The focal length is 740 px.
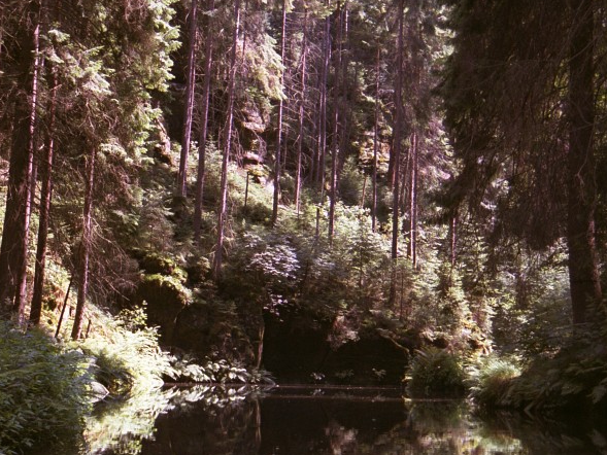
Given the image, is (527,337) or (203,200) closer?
(527,337)

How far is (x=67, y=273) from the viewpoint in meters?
19.4

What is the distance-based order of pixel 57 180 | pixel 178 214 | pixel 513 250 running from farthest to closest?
1. pixel 178 214
2. pixel 57 180
3. pixel 513 250

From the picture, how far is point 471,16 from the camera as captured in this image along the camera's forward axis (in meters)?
12.3

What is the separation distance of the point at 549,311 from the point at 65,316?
11395 millimetres

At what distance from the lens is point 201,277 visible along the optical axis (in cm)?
2554

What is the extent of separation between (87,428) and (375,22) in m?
31.8

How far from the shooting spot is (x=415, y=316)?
88.4 ft

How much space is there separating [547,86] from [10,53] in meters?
11.1

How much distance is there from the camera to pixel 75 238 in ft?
57.7

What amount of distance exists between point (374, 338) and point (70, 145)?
14426 millimetres

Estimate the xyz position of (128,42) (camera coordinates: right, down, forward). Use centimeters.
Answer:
(-345, -365, 1438)

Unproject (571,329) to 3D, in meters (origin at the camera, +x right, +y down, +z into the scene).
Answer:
(4.42, 1.69, 12.41)

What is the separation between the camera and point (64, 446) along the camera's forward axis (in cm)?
847

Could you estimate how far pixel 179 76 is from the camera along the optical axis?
3999 centimetres

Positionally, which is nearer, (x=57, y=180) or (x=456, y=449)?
(x=456, y=449)

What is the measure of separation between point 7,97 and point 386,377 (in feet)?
53.3

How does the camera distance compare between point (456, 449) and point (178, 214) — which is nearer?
point (456, 449)

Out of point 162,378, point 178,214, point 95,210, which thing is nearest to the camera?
point 95,210

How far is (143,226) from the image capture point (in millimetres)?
23472

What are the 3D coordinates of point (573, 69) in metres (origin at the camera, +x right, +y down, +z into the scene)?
(3.03, -1.78, 8.35)

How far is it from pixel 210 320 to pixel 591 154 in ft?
60.1

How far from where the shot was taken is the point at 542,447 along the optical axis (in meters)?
8.35
